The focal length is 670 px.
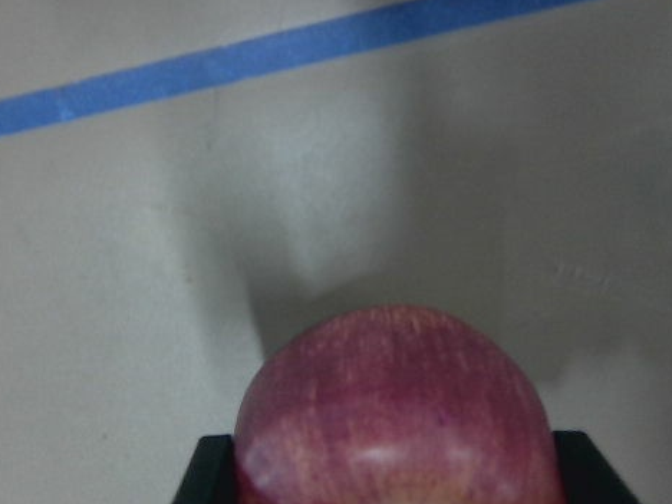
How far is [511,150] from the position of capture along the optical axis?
17.5cm

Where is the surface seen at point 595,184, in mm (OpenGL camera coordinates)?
(69, 18, -176)

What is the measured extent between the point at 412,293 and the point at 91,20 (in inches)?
4.51

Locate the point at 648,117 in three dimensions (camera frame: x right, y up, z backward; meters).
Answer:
(0.081, 0.035, -0.171)

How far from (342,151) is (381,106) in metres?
0.016

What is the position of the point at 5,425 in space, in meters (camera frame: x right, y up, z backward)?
(-0.101, -0.053, -0.205)

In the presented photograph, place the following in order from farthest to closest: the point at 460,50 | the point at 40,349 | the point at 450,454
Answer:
the point at 40,349, the point at 460,50, the point at 450,454

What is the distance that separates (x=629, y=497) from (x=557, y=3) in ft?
0.381

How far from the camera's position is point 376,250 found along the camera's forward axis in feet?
0.605

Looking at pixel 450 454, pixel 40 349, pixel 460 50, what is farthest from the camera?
pixel 40 349

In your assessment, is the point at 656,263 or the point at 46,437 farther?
the point at 46,437

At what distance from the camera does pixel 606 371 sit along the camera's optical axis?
187mm

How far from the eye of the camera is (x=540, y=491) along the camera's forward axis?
122 millimetres

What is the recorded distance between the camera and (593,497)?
123 millimetres

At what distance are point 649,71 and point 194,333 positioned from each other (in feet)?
0.466

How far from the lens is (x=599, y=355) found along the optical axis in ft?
0.611

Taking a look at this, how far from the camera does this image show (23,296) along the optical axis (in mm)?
195

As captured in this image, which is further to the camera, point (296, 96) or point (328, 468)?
point (296, 96)

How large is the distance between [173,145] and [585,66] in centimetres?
11.1

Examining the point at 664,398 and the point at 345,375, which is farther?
the point at 664,398

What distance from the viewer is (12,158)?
0.612ft

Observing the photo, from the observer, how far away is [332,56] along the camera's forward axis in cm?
17.4

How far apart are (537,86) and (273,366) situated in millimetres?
98
